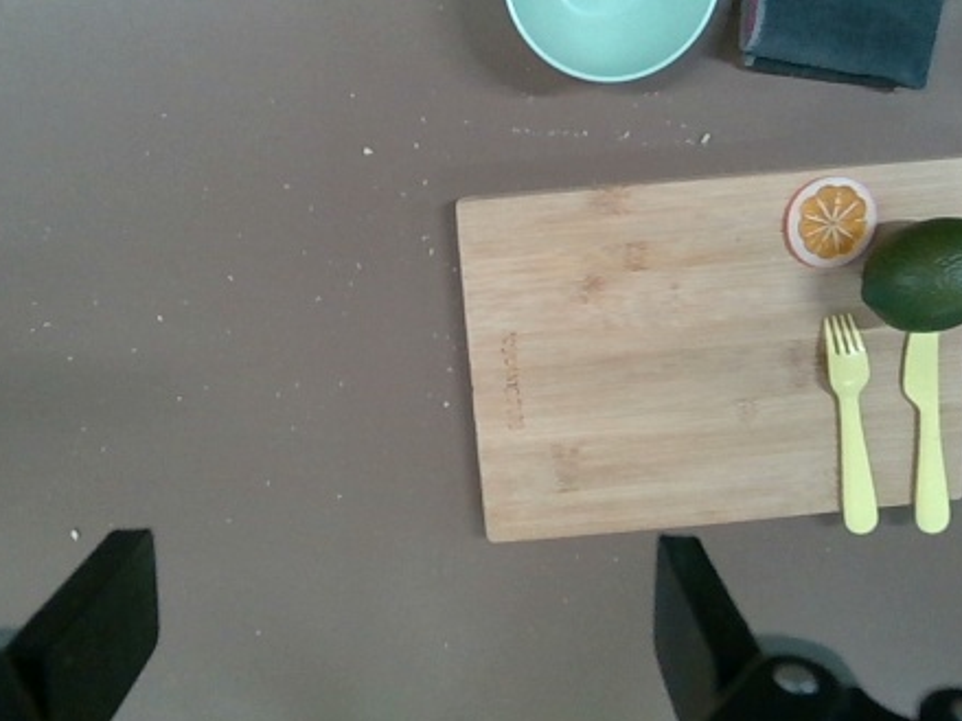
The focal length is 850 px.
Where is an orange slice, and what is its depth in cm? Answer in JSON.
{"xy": [831, 215], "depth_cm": 52.9}
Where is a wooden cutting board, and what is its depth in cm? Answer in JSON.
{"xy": [647, 347], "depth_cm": 55.0}
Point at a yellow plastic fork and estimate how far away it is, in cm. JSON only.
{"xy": [846, 358], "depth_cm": 54.1}
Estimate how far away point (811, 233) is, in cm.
53.1
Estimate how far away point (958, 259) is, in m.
0.480
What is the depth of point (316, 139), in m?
0.533
